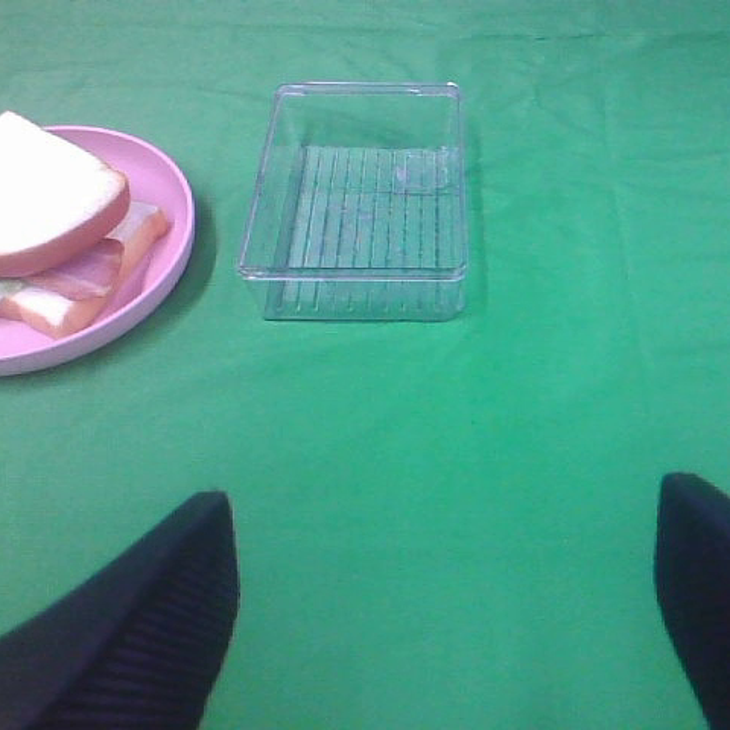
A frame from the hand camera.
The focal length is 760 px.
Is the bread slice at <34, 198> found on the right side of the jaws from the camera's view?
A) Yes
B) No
B) No
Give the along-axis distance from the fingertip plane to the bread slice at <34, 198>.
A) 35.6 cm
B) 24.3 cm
A) 35.6 cm
